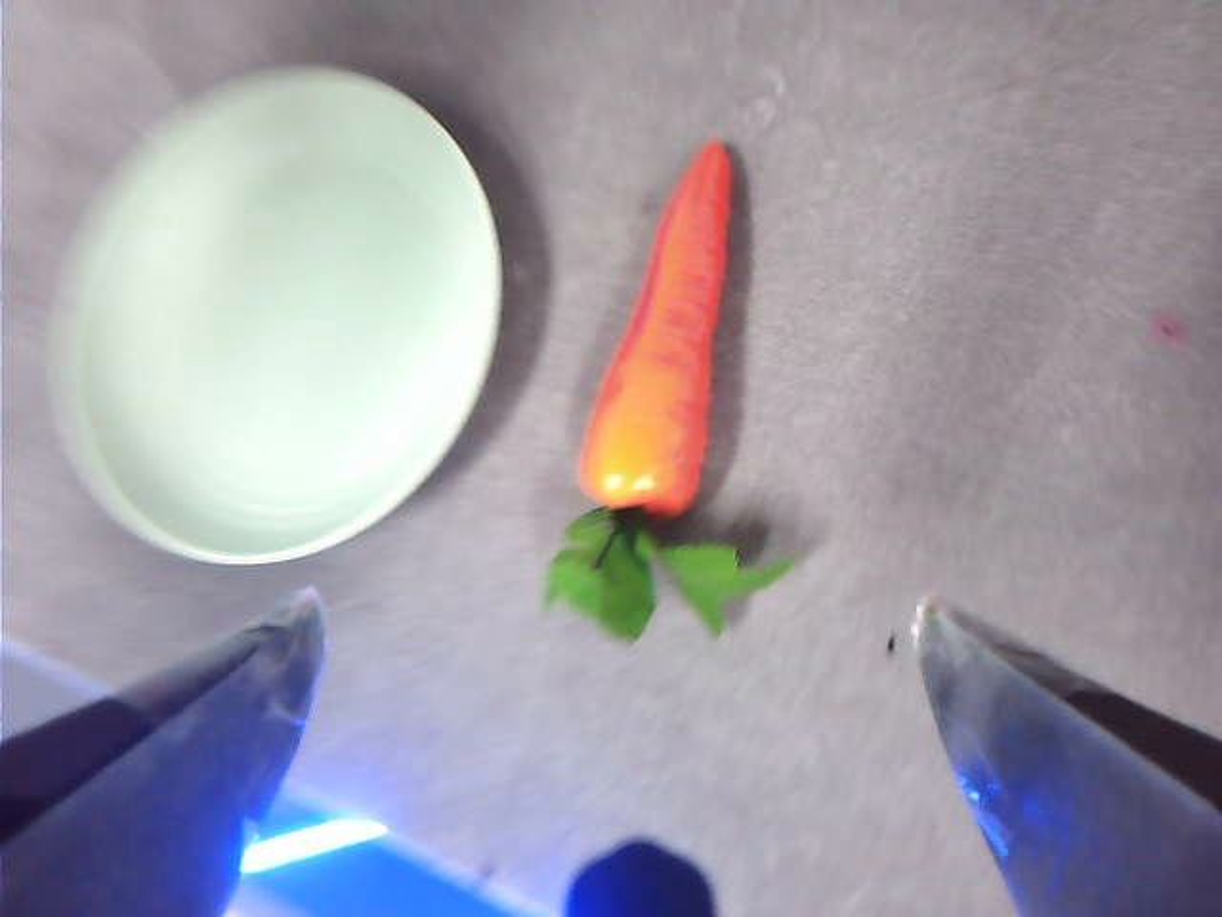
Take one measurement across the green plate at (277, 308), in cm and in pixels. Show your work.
Real size ~ 20.1 cm
Opposite edges: (171, 553), (380, 83)
Size in pixels = sqrt((380 - 171)**2 + (553 - 83)**2) = 514 px
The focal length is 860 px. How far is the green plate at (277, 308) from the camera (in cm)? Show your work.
Depth = focal length * real size / size in pixels = 860 * 20.1 / 514 = 33.6 cm
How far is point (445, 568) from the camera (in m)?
0.33
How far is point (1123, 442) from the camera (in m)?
0.27
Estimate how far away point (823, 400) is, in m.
0.30
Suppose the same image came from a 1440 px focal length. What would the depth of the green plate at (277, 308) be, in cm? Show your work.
Depth = focal length * real size / size in pixels = 1440 * 20.1 / 514 = 56.3 cm
